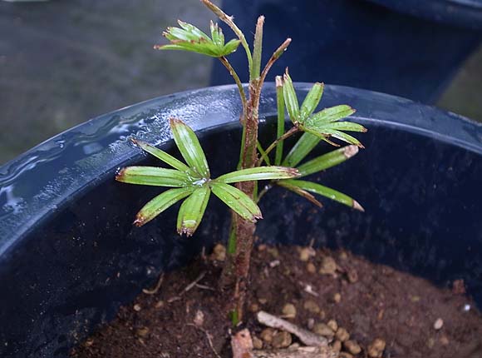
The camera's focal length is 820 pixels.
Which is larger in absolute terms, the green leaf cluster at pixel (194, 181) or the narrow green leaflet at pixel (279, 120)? the green leaf cluster
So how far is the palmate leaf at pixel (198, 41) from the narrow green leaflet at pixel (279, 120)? approx. 10.8 cm
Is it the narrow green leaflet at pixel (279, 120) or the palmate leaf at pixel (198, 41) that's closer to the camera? the palmate leaf
